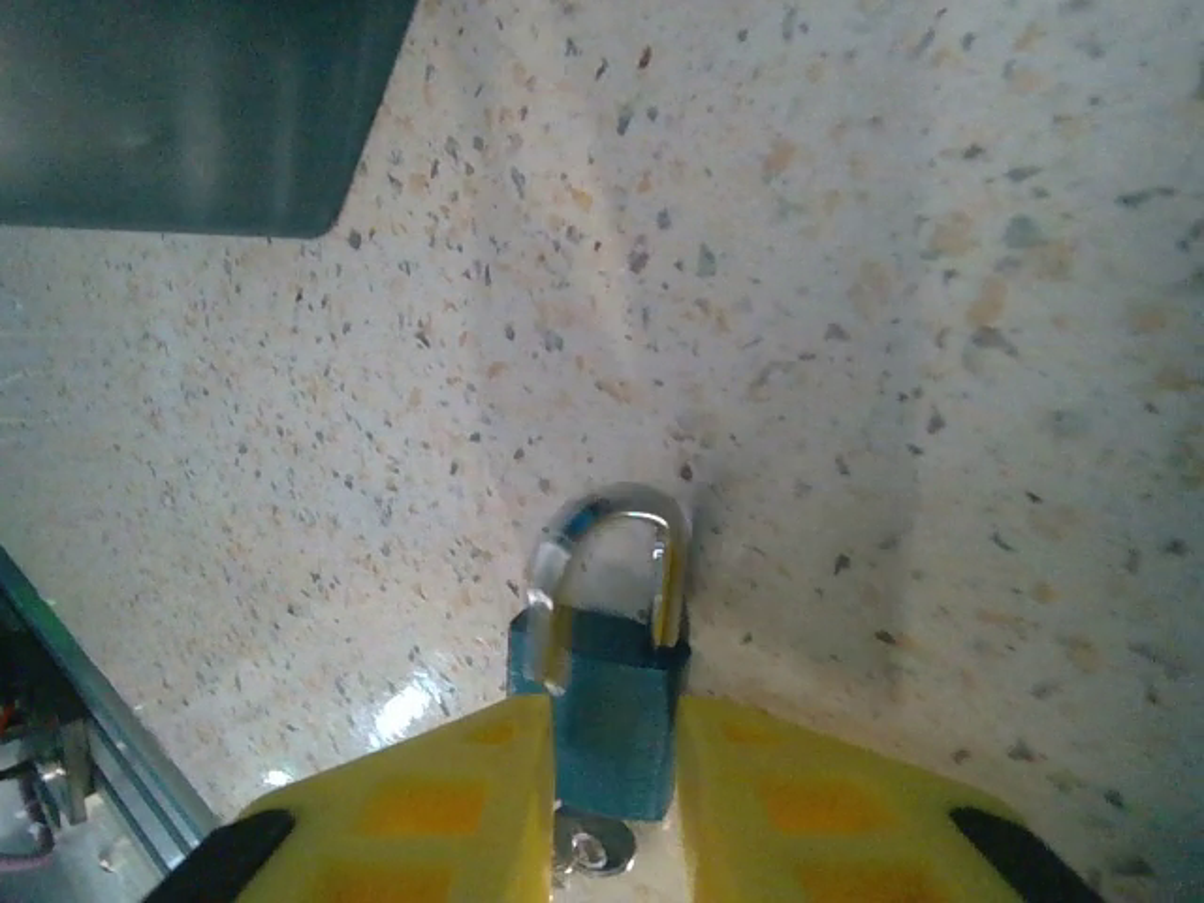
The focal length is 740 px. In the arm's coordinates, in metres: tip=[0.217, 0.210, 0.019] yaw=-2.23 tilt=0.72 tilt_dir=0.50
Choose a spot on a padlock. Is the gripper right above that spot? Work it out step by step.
Padlock: at (602, 706)
Where the gripper would land: (633, 720)
Error right in the picture ≈ -0.004 m
Error up in the picture ≈ 0.001 m
Picture right, in the arm's axes = (cos(yaw), sin(yaw)) = (cos(-2.23), sin(-2.23)) = (-0.612, -0.790)
Picture up, in the arm's axes = (-sin(yaw), cos(yaw)) = (0.790, -0.612)
Move = error right · picture right + error up · picture up = -0.004 · (-0.612, -0.790) + 0.001 · (0.790, -0.612) = (0.003, 0.003) m
New position = tip + move = (0.217, 0.210) + (0.003, 0.003) = (0.220, 0.213) m
Distance to move = √(0.003² + 0.003²) = 0.004 m
Lined up (within 0.02 m)? 0.004 < 0.02, so yes
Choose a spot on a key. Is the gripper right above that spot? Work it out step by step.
Key: at (602, 849)
Where the gripper would land: (633, 720)
Error right in the picture ≈ -0.007 m
Error up in the picture ≈ -0.025 m
Picture right, in the arm's axes = (cos(yaw), sin(yaw)) = (cos(-2.23), sin(-2.23)) = (-0.612, -0.790)
Picture up, in the arm's axes = (-sin(yaw), cos(yaw)) = (0.790, -0.612)
Move = error right · picture right + error up · picture up = -0.007 · (-0.612, -0.790) + (-0.025) · (0.790, -0.612) = (-0.015, 0.021) m
New position = tip + move = (0.217, 0.210) + (-0.015, 0.021) = (0.202, 0.231) m
Distance to move = √((-0.015)² + 0.021²) = 0.026 m
Lined up (within 0.02 m)? 0.026 ≥ 0.02, so no
